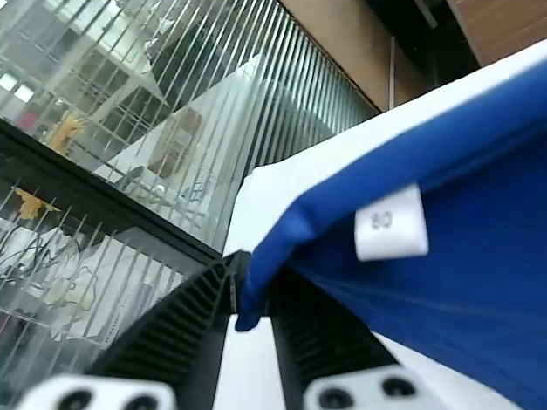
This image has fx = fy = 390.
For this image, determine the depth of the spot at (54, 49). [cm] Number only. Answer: 64
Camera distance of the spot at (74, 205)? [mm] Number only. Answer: 572
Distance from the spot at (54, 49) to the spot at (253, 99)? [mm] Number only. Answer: 458
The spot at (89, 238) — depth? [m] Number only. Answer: 0.60
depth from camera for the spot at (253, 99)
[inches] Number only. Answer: 39
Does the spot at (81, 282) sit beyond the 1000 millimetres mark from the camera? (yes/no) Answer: no
